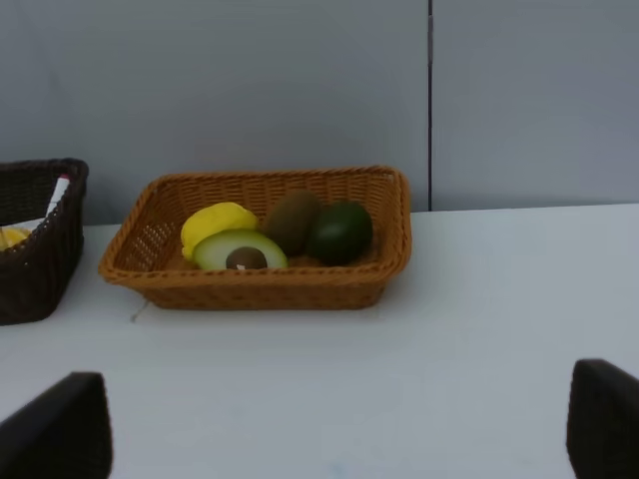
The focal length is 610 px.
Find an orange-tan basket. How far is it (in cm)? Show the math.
Position in the image: (261, 283)
Edges: (107, 247), (411, 235)
Apparent size = √((411 - 107)² + (247 - 235)²) = 304 px
True size ≈ 28.8 cm
Depth = focal length · true size / apparent size = 610 · 28.8 / 304 = 57.8 cm
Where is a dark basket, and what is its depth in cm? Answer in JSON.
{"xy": [35, 259], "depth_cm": 57.4}
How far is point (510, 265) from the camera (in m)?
0.61
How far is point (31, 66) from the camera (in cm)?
66.8
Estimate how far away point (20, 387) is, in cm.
54.3
